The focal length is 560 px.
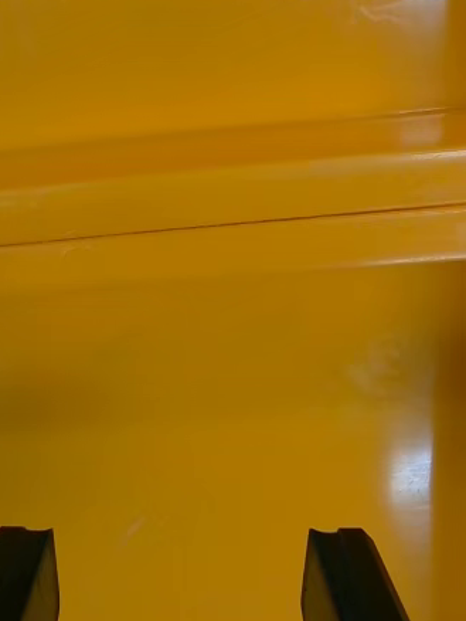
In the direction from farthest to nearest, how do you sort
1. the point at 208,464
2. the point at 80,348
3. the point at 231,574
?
the point at 231,574, the point at 208,464, the point at 80,348

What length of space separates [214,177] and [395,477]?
0.177 meters

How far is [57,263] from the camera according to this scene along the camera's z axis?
14.8cm

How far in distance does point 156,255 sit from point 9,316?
0.328 ft

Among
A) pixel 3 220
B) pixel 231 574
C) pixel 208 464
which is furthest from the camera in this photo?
pixel 231 574

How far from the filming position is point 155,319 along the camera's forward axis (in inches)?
8.83

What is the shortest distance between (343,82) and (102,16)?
8.7 cm

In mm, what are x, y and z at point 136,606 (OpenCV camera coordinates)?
(-48, 145, 279)

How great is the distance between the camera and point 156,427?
0.796 feet

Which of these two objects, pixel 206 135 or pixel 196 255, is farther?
pixel 206 135

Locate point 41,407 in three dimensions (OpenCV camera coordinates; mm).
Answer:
(-82, 41, 235)

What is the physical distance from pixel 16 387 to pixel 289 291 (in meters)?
0.120

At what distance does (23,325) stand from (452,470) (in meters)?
0.197

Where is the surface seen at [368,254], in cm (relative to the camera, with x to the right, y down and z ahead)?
(3.6, -1.5, 15.4)

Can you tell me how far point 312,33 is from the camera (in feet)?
0.623

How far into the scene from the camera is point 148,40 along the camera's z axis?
18.6cm

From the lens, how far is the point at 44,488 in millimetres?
250

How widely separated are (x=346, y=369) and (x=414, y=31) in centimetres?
13.0

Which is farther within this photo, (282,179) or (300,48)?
(300,48)

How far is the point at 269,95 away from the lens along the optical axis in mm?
197

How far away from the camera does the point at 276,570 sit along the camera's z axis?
0.276 metres

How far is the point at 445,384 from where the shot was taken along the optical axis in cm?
24.5

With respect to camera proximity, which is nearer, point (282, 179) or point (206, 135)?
point (282, 179)
